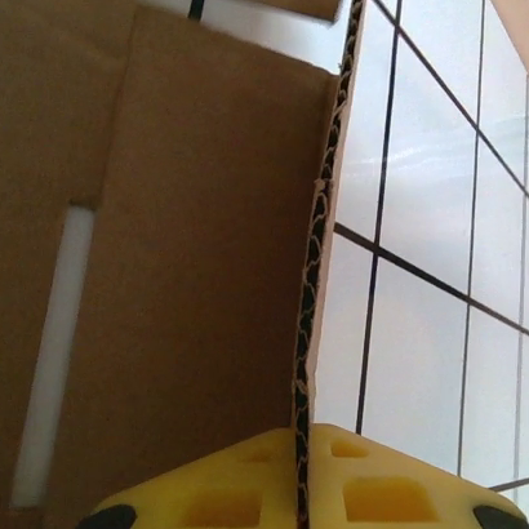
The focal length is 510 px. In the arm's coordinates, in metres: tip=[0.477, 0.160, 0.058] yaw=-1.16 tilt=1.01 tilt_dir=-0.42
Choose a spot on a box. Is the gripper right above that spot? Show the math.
Box: at (38, 96)
Spot straight below the gripper: (175, 432)
Gap right in the picture ≈ -0.037 m
Gap up in the picture ≈ 0.068 m
Picture right, in the arm's axes = (cos(yaw), sin(yaw)) = (cos(-1.16), sin(-1.16)) = (0.399, -0.917)
Picture up, in the arm's axes = (-sin(yaw), cos(yaw)) = (0.917, 0.399)
Move = gap right × picture right + gap up × picture up = -0.037 × (0.399, -0.917) + 0.068 × (0.917, 0.399) = (0.048, 0.061) m
Goal = tip + move = (0.477, 0.160) + (0.048, 0.061) = (0.525, 0.221) m
Length of the move = √(0.048² + 0.061²) = 0.078 m
Lined up (within 0.02 m)? 0.078 ≥ 0.02, so no
